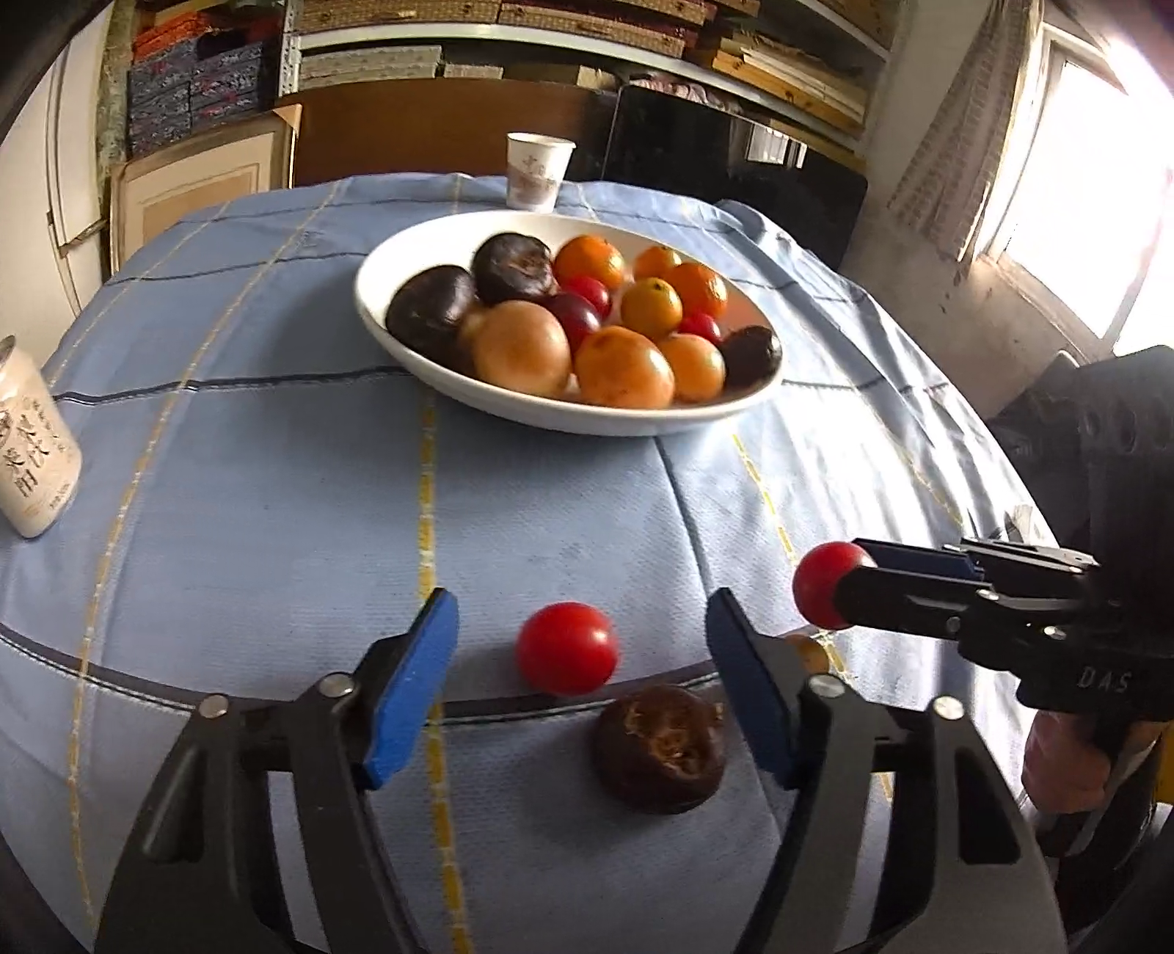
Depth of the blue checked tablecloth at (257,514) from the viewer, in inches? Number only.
5.9
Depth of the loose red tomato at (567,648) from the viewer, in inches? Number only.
4.8
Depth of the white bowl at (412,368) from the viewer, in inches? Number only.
6.8
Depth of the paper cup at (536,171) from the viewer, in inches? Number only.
15.3
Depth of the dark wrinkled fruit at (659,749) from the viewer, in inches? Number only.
4.3
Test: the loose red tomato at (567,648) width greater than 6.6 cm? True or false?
false
